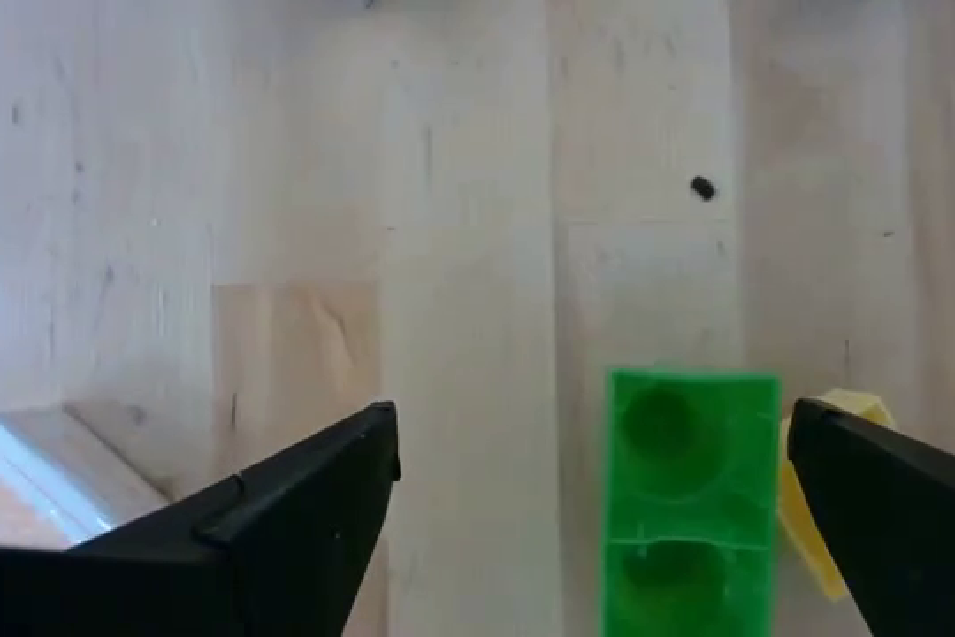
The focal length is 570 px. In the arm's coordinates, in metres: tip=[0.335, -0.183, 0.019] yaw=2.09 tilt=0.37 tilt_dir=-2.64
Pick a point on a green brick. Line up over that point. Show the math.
Green brick: at (694, 496)
Where the gripper would land: (599, 423)
Offset right in the picture ≈ 0.017 m
Offset up in the picture ≈ -0.013 m
Picture right, in the arm's axes = (cos(yaw), sin(yaw)) = (cos(2.09), sin(2.09)) = (-0.496, 0.868)
Picture up, in the arm's axes = (-sin(yaw), cos(yaw)) = (-0.868, -0.496)
Move = offset right * picture right + offset up * picture up = 0.017 * (-0.496, 0.868) + (-0.013) * (-0.868, -0.496) = (0.003, 0.021) m
New position = tip + move = (0.335, -0.183) + (0.003, 0.021) = (0.338, -0.162) m
Distance to move = sqrt(0.003^2 + 0.021^2) = 0.021 m
Already lined up (within 0.02 m)? 0.021 >= 0.02, so no
